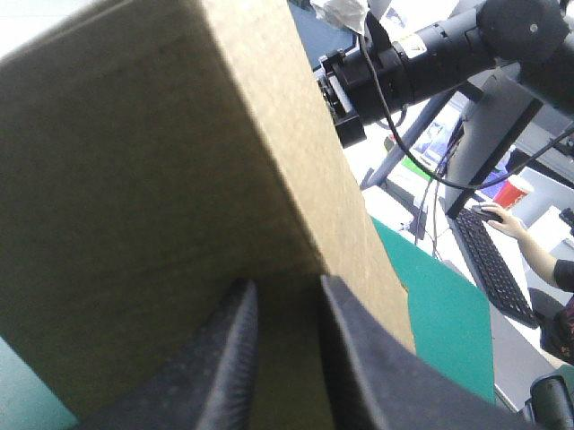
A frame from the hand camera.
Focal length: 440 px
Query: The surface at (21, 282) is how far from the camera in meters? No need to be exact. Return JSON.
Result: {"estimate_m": 0.12}
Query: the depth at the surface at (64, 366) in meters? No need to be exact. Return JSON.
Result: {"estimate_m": 0.13}
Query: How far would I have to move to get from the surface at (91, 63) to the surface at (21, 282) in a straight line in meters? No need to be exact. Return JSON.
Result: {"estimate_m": 0.07}
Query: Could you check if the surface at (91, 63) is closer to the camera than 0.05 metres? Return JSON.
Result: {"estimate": false}
